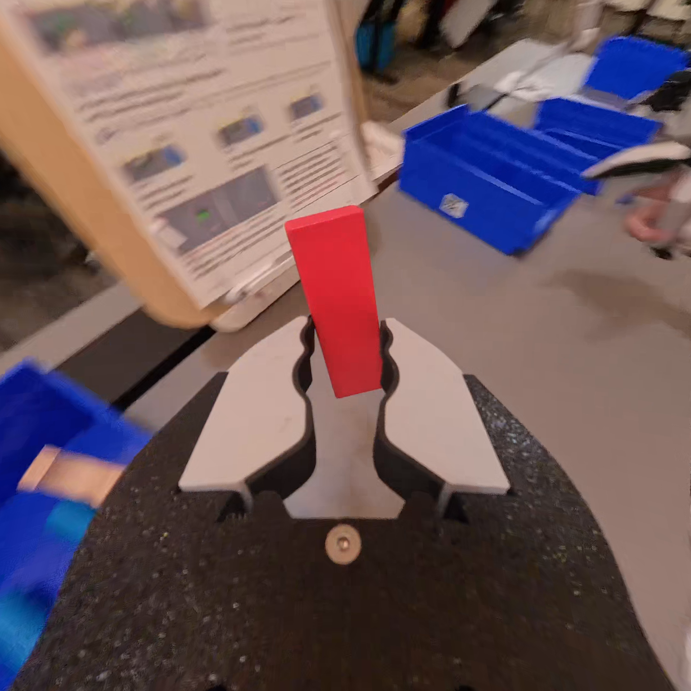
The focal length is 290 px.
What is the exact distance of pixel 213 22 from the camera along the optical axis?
0.784ft

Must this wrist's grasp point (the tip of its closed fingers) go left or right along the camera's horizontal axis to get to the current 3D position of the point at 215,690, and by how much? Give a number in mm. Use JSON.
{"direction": "left", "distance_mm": 16}

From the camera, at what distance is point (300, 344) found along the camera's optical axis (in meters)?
0.11

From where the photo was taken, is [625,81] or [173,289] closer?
[173,289]

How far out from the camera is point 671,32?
331.8 centimetres

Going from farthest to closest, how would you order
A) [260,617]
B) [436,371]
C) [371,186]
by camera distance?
1. [371,186]
2. [436,371]
3. [260,617]

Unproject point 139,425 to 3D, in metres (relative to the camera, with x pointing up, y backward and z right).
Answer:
(-0.092, -0.331, -0.236)

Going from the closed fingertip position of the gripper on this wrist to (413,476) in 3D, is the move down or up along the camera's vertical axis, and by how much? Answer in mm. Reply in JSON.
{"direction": "down", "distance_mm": 41}

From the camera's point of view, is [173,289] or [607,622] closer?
[607,622]

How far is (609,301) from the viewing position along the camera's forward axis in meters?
0.48

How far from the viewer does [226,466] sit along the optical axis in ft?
0.21

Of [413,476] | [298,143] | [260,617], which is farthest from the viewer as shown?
[298,143]

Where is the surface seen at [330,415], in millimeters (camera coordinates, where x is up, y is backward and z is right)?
(-85, -352, -19)

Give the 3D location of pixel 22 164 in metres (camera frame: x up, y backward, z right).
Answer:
(0.119, -0.190, -0.212)

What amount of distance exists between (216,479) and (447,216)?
0.61 meters

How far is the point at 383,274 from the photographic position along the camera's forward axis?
18.82 inches

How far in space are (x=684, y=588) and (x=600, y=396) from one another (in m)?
0.20

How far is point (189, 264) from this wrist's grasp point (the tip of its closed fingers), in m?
0.21

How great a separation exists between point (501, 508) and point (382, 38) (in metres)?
3.91

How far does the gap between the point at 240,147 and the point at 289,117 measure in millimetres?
70

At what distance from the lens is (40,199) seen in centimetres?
155.9

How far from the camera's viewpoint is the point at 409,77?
2819 millimetres

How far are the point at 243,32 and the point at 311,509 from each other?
45.1cm

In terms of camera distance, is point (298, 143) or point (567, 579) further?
point (298, 143)

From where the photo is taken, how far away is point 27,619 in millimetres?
225

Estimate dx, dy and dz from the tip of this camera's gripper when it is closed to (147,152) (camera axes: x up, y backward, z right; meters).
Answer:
(0.143, -0.089, -0.158)

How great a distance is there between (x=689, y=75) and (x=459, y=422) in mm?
1276
